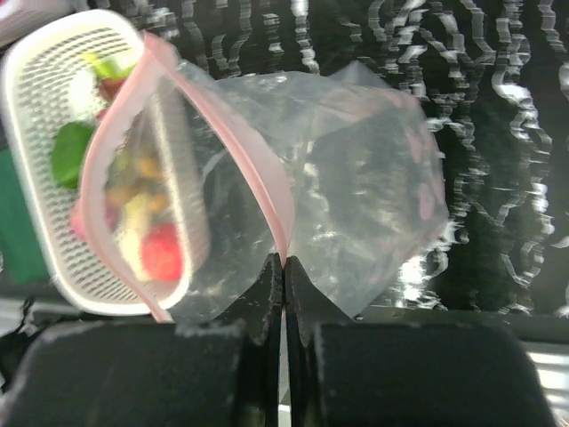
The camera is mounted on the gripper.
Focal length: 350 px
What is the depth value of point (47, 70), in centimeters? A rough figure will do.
46 cm
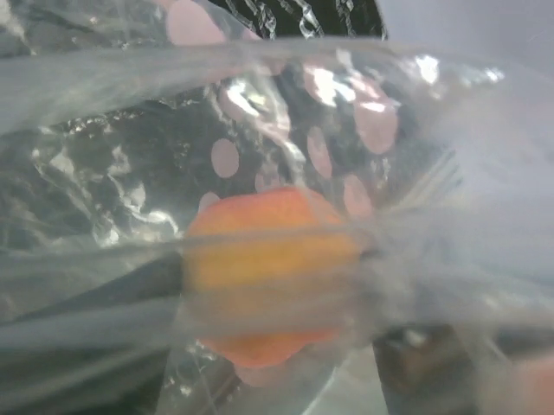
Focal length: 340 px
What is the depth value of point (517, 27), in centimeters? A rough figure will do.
41 cm
